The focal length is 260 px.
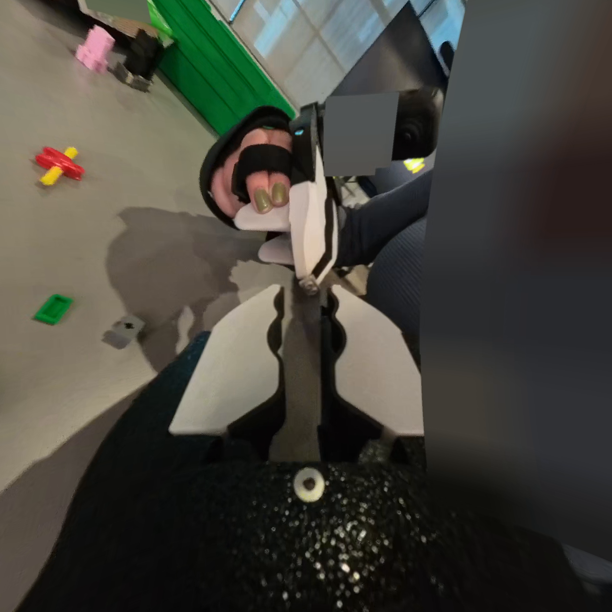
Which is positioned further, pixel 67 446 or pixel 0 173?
pixel 0 173

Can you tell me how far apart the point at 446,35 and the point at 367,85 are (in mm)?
1936

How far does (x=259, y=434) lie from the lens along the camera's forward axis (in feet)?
0.23

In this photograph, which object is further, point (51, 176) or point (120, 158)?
point (120, 158)

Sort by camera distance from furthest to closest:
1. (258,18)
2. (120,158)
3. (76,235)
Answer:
(258,18) > (120,158) > (76,235)

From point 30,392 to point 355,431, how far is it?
13.3cm

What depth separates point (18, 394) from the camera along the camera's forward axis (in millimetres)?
104

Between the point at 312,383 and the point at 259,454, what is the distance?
101 mm

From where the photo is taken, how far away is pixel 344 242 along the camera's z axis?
1.337 feet

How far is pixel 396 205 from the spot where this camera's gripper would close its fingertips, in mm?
285

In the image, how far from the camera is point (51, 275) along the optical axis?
0.14 metres

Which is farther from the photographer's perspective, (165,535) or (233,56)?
(233,56)

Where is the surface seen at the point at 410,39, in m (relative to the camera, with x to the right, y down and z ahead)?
(0.844, -2.148, 2.069)

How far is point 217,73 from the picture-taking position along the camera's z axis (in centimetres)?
45.6

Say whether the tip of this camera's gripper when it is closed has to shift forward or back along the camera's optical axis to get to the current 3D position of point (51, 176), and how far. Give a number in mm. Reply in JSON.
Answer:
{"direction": "forward", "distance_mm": 22}

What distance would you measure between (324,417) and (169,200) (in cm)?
27.2

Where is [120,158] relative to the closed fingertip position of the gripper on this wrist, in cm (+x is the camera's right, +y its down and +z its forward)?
(-17.3, -12.8, 9.4)

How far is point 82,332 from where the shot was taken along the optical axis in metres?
0.13

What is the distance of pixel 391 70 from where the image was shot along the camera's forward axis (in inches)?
85.54

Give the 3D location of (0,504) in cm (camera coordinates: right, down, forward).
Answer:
(-10.2, 6.6, 8.6)

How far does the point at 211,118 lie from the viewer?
49.6 cm

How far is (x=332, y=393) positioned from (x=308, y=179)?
12.6 cm

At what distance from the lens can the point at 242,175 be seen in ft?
0.55

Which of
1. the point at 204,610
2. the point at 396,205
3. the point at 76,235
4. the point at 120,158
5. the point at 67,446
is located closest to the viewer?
the point at 204,610

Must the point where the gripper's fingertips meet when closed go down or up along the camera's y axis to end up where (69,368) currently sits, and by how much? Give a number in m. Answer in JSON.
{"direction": "down", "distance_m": 0.038}

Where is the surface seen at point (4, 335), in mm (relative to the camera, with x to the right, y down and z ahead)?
(-130, 13, 111)

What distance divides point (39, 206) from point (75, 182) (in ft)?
0.14
